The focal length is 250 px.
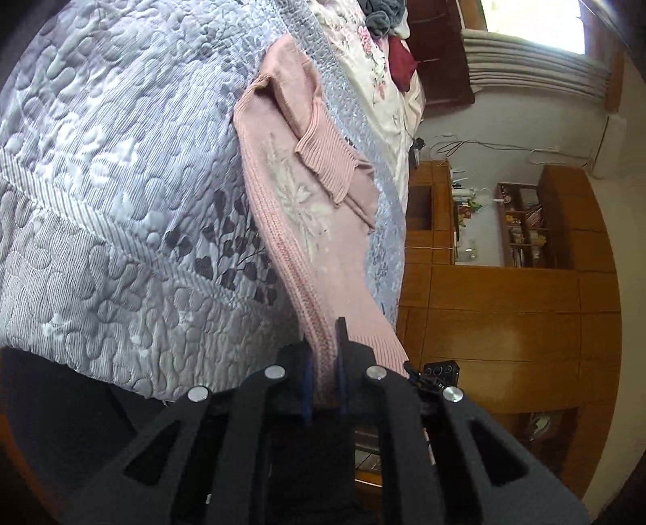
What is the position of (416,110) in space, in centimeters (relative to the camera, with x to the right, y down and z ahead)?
(59.0, -99.7, 128.8)

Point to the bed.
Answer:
(101, 182)

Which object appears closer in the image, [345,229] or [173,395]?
[173,395]

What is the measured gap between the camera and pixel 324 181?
442 mm

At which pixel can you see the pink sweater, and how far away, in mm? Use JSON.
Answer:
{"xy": [299, 202], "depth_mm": 370}

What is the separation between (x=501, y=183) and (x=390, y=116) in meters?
2.242

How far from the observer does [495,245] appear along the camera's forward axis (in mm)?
2239

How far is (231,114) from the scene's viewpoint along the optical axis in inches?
9.17

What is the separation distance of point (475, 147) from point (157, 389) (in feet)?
9.113

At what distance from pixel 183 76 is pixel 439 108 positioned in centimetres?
228.9

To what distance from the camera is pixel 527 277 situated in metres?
1.480

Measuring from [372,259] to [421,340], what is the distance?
1.309 metres

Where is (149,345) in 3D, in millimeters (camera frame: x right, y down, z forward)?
(-151, 69, 168)

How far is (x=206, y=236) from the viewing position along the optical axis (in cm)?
22.4

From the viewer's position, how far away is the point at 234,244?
26.1 cm

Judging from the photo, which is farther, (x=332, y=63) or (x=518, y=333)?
(x=518, y=333)

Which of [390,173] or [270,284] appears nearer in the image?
[270,284]

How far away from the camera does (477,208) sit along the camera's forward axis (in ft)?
8.048

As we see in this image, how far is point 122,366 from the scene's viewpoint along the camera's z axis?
0.447 ft
